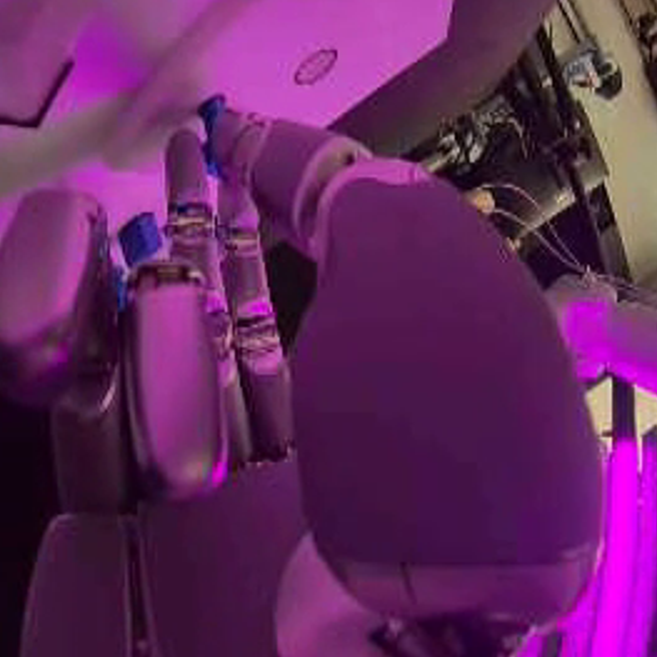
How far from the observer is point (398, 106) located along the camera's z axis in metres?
0.290

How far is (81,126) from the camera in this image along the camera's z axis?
83 millimetres

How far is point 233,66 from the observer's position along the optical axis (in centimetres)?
10.1

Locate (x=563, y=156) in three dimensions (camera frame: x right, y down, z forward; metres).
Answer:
(0.436, -0.234, 0.498)

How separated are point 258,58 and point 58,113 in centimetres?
7.2

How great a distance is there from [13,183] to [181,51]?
71mm

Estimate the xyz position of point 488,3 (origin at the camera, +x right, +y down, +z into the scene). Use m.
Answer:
(0.118, -0.178, 0.176)

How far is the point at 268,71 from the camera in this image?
0.117m

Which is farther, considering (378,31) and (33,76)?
(378,31)

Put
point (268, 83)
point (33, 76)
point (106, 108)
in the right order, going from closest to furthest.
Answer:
point (33, 76) → point (106, 108) → point (268, 83)

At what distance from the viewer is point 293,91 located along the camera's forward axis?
14.2cm

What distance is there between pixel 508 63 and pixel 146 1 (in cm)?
50.6

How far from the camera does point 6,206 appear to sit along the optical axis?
0.281 feet

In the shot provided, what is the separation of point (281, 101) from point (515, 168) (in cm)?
147.6

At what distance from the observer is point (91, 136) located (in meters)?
0.090

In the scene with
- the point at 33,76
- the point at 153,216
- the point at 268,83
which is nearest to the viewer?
the point at 33,76

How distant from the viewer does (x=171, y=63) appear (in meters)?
0.083

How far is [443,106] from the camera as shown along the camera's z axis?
40.8cm

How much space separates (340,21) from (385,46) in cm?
5.5

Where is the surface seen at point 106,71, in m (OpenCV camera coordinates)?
(-0.063, -0.057, 0.071)

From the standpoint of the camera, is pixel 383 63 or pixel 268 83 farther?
pixel 383 63

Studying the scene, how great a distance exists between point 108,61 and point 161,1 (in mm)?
21
